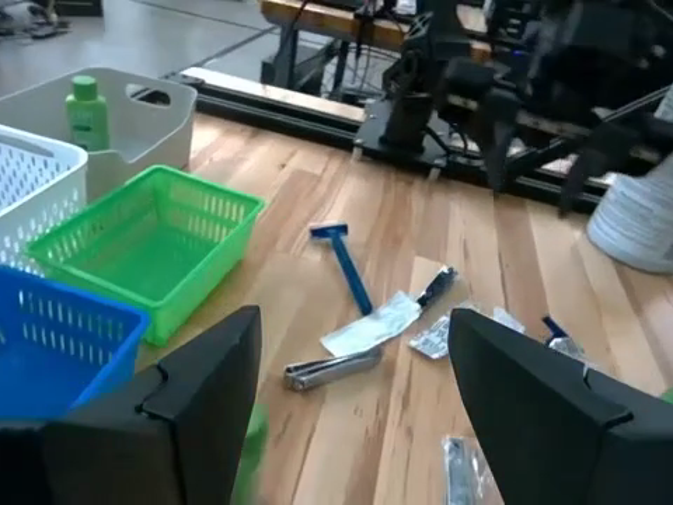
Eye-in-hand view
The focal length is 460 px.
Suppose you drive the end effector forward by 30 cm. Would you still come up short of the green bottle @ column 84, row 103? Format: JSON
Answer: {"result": true}
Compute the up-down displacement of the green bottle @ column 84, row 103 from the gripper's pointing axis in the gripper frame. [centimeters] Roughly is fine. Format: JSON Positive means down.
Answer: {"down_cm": -5}
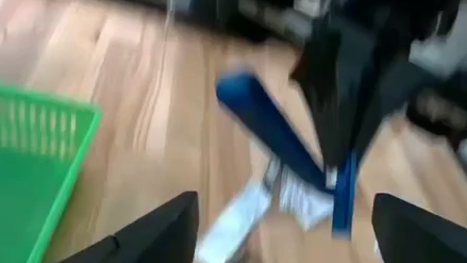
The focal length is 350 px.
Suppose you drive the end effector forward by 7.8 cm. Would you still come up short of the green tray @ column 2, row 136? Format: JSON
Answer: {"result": true}
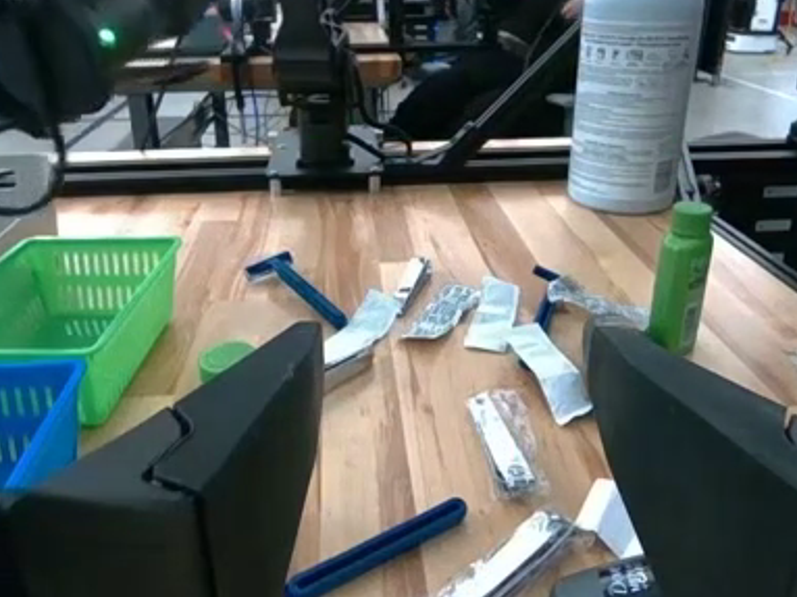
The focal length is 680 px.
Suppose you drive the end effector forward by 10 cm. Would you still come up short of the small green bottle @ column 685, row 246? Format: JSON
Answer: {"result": true}
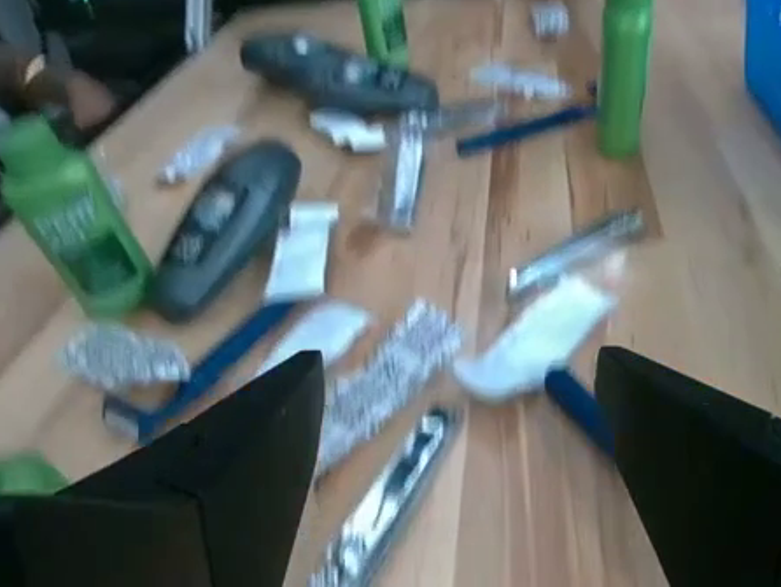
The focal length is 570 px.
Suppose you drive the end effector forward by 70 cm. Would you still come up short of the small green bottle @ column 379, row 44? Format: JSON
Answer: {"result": false}
